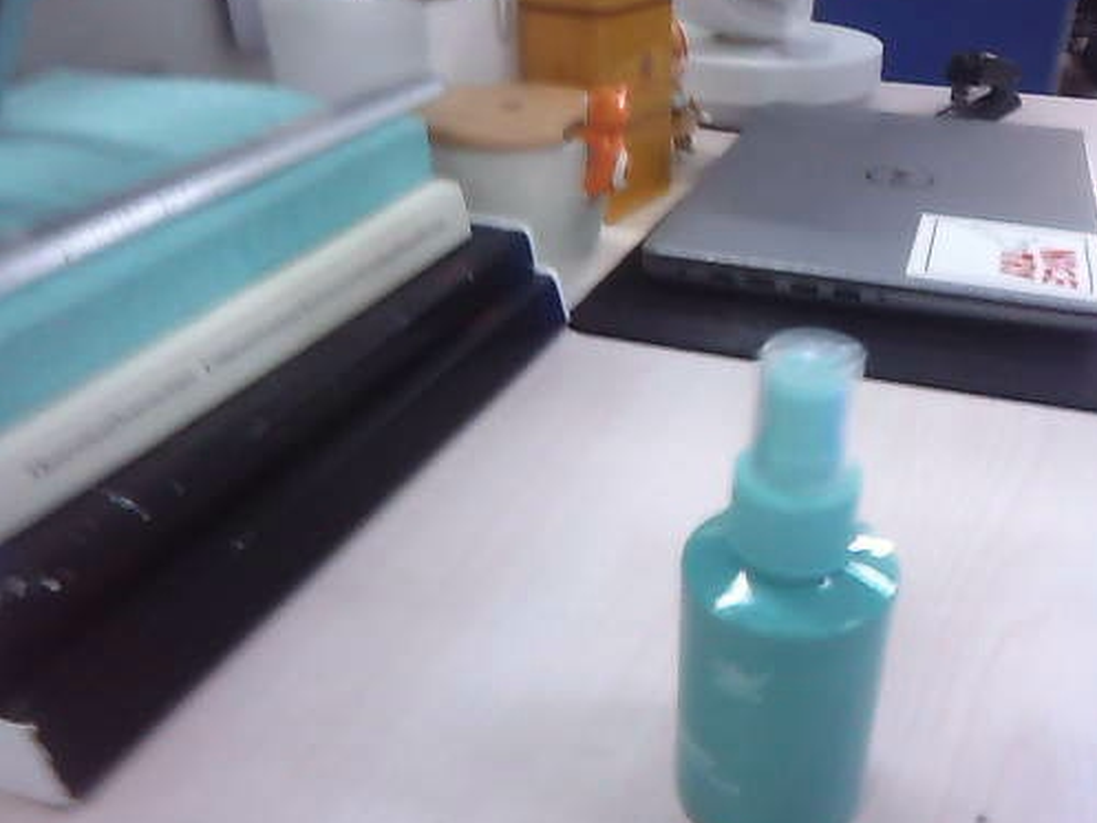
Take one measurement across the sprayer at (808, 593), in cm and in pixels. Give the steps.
Actual size: about 4.4 cm
Endpoints: (682, 590), (896, 596)
Size in the image = sqrt((896 - 682)^2 + (596 - 590)^2) = 214 px
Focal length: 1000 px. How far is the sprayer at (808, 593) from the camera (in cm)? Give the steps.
Distance = focal length * actual size / size in the image = 1000 * 4.4 / 214 = 20.6 cm
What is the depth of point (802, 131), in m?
0.677
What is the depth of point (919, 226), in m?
0.532
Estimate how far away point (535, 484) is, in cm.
36.3
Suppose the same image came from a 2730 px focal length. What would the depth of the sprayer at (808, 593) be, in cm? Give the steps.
Distance = focal length * actual size / size in the image = 2730 * 4.4 / 214 = 56.1 cm
